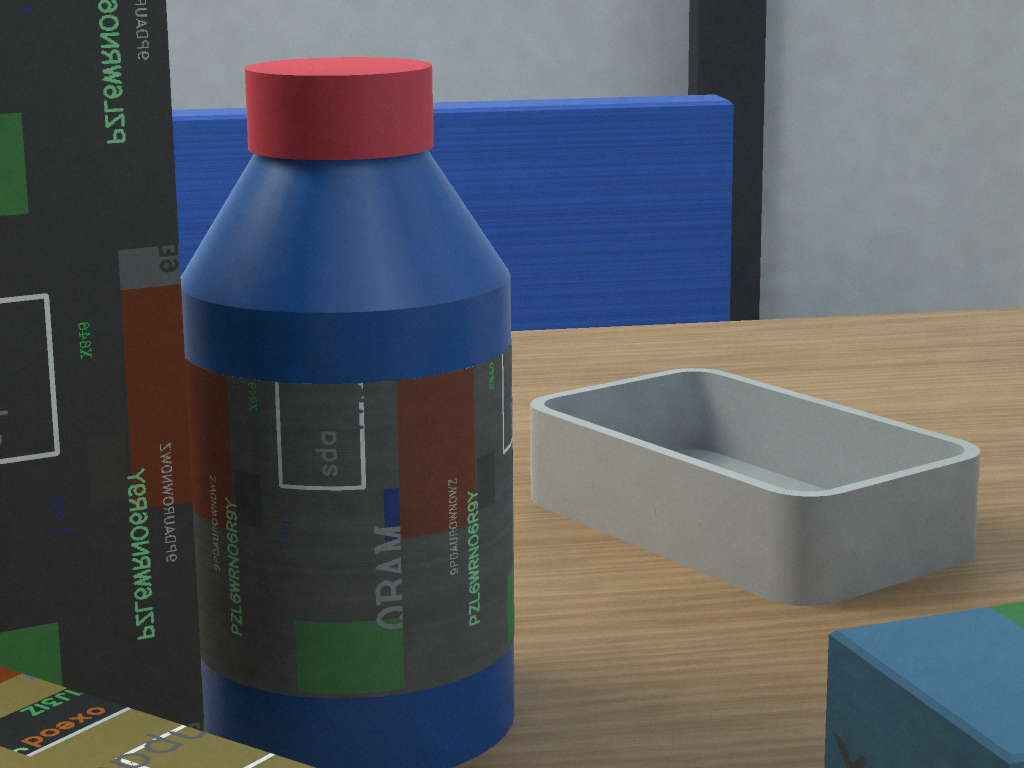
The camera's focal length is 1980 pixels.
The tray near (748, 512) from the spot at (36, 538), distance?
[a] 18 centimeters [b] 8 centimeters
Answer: [a]
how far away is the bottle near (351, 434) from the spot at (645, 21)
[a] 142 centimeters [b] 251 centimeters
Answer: [b]
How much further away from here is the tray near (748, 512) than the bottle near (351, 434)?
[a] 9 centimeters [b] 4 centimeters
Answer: [a]
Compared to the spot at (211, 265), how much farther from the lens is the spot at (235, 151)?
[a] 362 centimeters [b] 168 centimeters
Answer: [b]
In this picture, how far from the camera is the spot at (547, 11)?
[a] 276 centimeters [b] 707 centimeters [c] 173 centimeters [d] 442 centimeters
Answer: [a]
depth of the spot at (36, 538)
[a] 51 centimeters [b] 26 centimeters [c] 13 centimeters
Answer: [b]
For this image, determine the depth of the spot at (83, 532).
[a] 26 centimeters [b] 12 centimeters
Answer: [a]
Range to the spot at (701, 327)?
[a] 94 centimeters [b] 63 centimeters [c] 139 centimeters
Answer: [b]
